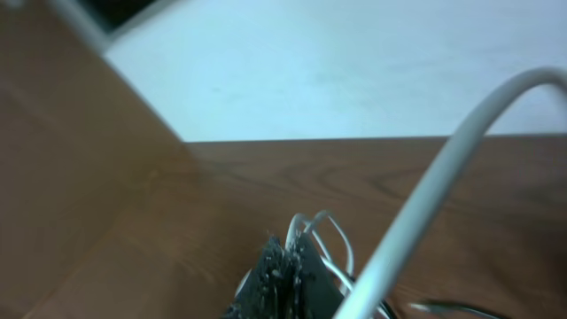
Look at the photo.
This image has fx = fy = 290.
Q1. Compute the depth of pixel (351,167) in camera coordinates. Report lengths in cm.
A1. 52.6

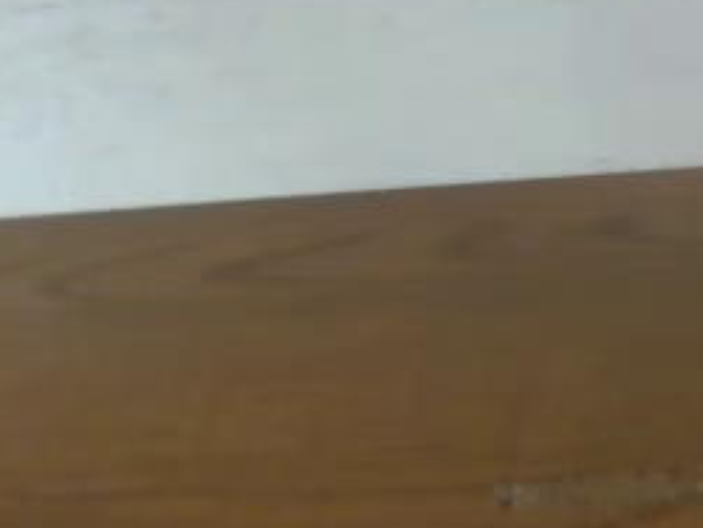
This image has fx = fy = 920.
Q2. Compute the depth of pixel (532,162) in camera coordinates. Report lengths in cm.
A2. 60.0

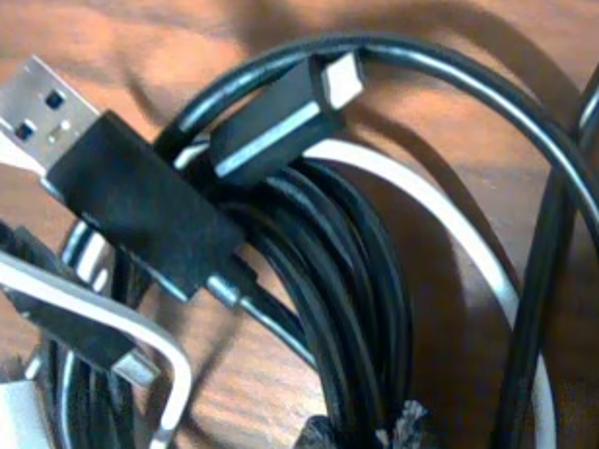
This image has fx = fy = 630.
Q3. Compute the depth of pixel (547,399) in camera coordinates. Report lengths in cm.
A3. 9.0

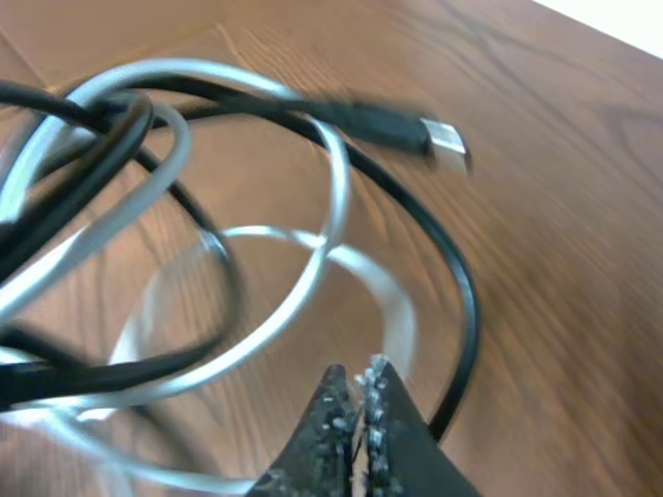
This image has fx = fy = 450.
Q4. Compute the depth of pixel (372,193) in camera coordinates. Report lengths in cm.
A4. 41.9

